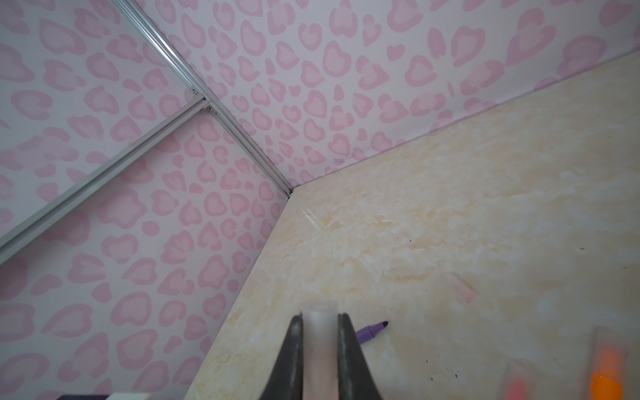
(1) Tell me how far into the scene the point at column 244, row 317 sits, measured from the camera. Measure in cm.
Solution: about 50.8cm
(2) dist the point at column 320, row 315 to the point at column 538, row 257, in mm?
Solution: about 299mm
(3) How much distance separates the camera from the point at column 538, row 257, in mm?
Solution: about 252mm
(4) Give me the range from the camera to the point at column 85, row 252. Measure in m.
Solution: about 0.461m
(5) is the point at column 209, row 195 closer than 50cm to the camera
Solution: no
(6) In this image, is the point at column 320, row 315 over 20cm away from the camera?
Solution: no
